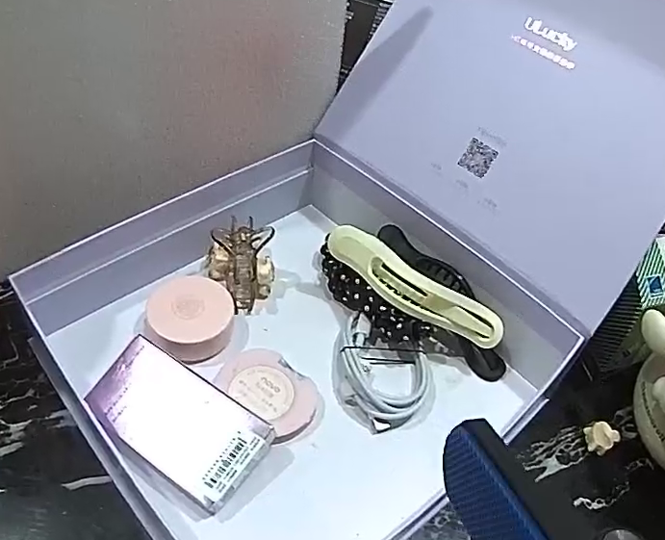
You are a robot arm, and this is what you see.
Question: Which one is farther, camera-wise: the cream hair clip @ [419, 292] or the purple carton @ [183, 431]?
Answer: the cream hair clip

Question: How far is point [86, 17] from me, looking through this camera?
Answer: 26.8 cm

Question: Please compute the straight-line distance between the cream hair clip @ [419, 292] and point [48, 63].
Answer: 23.9 cm

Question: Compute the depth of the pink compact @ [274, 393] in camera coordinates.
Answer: 30.5 cm

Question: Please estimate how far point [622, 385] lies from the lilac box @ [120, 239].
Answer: 32.7 cm

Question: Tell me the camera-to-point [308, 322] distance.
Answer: 35.5 cm

